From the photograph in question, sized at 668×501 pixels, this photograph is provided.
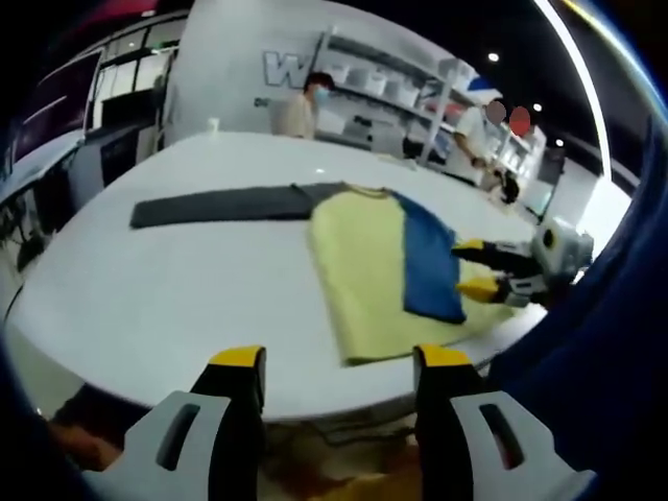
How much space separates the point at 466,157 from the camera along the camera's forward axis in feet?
4.740

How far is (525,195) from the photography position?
3548 millimetres

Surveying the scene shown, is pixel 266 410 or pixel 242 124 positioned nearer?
pixel 266 410

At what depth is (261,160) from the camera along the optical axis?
23.16 inches

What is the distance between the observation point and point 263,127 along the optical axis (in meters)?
2.341

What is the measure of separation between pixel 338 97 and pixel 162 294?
293.5 cm

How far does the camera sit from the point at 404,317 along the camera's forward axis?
235mm

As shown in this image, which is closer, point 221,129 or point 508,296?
point 508,296

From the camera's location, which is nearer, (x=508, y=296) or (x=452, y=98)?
(x=508, y=296)

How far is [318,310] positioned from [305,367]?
65 millimetres

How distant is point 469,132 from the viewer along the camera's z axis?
133.4 centimetres

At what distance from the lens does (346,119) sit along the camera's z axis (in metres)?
2.532

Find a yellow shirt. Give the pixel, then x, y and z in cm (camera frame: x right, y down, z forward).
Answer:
(359, 265), at (2.7, 2.0, 29.0)

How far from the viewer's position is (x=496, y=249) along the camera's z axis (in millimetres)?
247

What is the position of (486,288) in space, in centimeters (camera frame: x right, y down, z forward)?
(16.5, 4.3, 20.6)

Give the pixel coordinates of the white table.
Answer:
[157,304]

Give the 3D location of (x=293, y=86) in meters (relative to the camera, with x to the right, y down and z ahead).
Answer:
(-0.550, -1.993, 2.121)

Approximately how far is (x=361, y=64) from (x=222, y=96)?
1759mm

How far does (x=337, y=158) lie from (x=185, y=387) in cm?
86.7
